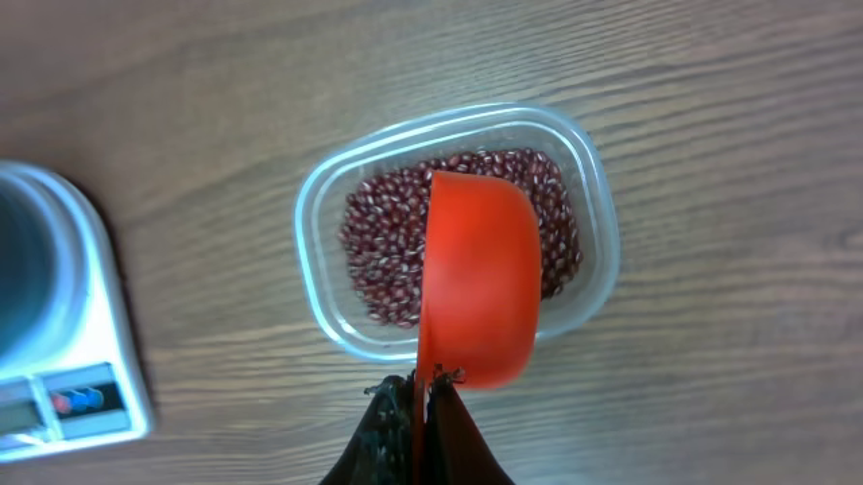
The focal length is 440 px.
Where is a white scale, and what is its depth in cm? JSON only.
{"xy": [73, 391], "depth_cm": 32.3}
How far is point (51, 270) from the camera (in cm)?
29.1
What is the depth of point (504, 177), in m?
0.25
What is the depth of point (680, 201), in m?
0.26
